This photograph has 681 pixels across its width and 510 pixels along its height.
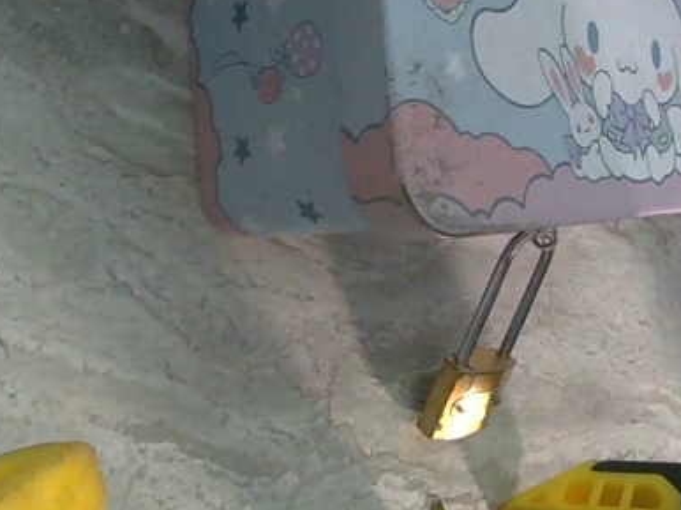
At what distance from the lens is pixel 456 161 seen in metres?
0.129

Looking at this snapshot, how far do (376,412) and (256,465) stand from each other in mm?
42

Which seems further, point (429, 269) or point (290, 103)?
point (429, 269)

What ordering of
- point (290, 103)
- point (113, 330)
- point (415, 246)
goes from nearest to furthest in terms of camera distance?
point (290, 103) → point (113, 330) → point (415, 246)

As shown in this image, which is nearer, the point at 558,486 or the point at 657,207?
the point at 657,207

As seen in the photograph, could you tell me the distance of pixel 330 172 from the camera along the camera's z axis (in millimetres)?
136

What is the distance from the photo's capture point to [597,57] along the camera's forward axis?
16.5 cm

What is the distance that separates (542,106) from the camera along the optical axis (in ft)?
0.486

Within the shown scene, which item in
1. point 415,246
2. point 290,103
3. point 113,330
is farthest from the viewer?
point 415,246

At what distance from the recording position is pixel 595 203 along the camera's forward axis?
0.160 metres

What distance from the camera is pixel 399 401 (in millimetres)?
220

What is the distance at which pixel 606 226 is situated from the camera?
30.3cm

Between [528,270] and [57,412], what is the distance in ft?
0.565

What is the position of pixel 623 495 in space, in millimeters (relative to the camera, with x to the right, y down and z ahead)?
(94, 80, 223)

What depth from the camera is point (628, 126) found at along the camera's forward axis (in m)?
0.173

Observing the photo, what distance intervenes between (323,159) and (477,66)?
0.036 m

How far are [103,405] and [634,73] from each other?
156 mm

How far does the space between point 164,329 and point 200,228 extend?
2.6cm

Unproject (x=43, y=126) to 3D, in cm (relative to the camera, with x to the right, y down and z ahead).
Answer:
(-6.3, -2.8, 15.7)

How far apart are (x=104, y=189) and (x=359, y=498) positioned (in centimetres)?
11.3

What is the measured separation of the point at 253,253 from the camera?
0.618 feet

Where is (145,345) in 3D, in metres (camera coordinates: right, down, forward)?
(-0.045, 0.021, 0.170)

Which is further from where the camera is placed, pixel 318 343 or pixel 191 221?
pixel 318 343
